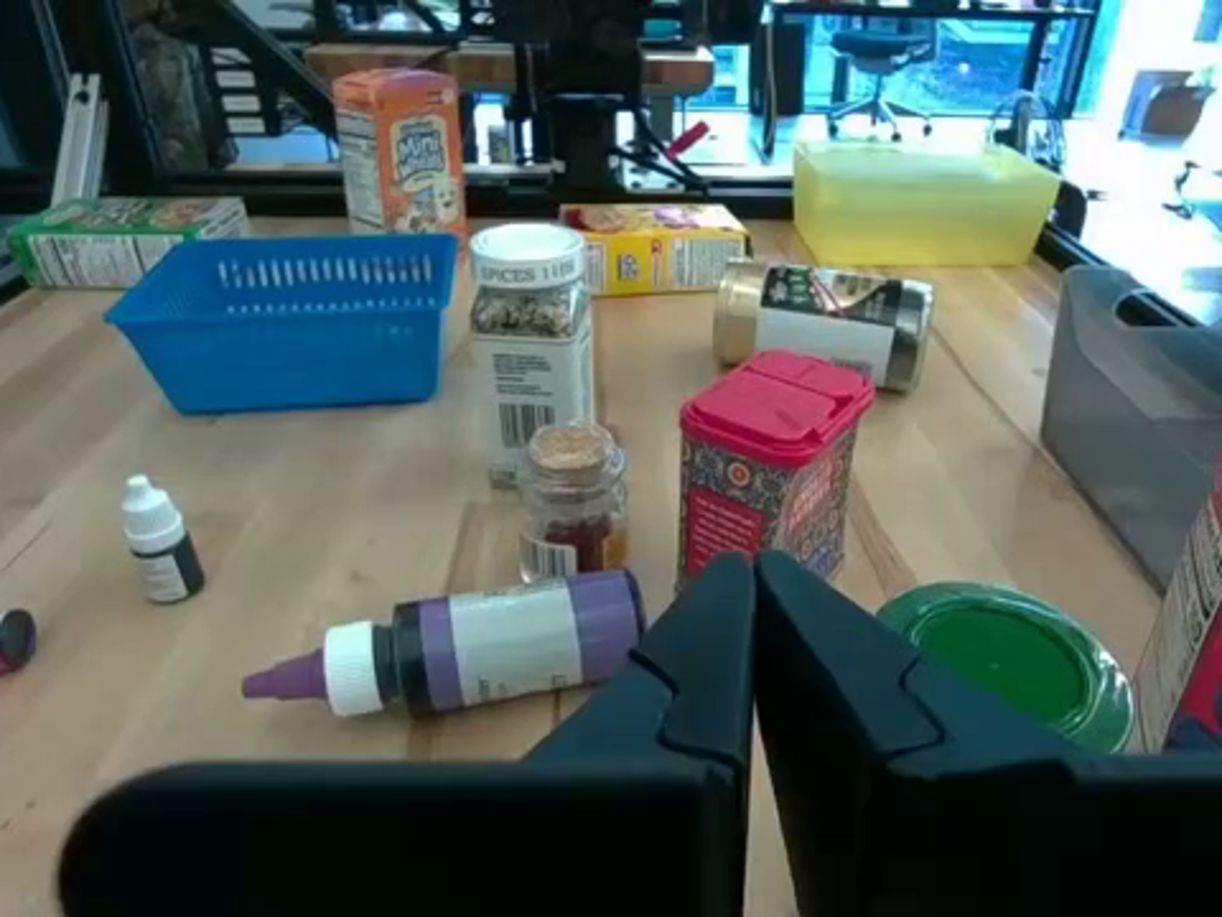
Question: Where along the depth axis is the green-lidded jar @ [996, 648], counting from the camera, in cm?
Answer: Estimated at 14.6 cm.

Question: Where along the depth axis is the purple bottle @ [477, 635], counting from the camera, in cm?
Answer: Estimated at 24.9 cm.

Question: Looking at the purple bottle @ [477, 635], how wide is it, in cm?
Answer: Somewhere near 3.2 cm.

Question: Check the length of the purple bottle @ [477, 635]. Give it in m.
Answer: Roughly 0.120 m at its longest.

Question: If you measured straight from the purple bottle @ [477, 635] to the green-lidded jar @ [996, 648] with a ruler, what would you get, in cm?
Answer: I get 15.8 cm.

